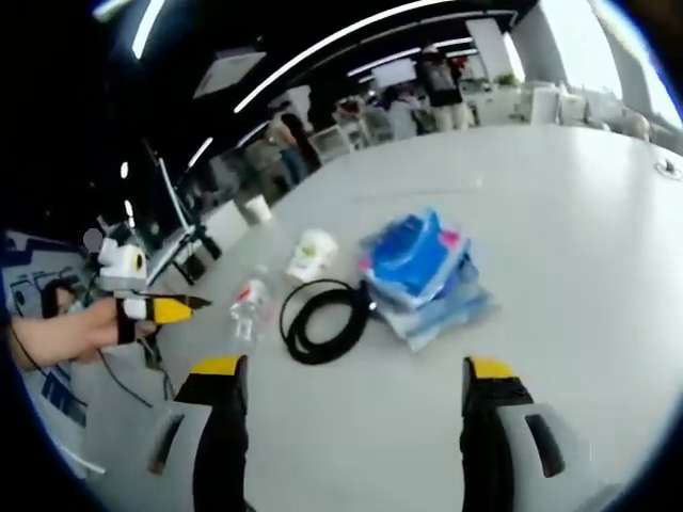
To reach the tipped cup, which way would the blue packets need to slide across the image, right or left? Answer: left
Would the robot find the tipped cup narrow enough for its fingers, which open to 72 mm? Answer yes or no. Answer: yes
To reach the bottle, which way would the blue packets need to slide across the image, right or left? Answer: left
